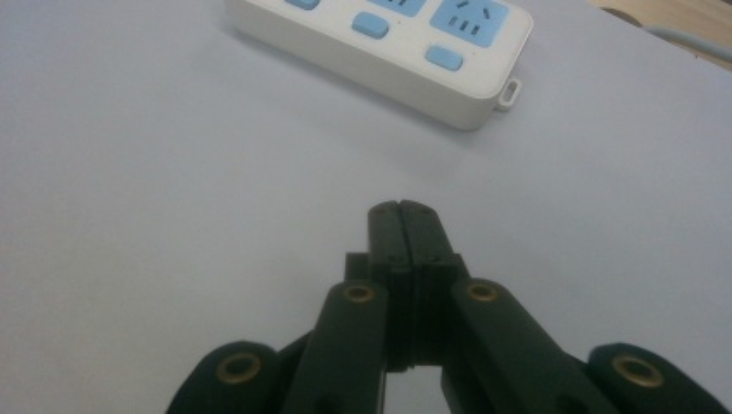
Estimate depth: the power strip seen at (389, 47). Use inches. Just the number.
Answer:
7.5
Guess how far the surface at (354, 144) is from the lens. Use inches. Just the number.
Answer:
7.9
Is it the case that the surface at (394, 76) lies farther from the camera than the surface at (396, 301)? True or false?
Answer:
True.
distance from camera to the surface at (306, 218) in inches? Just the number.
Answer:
7.3
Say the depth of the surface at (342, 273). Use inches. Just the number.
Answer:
6.9
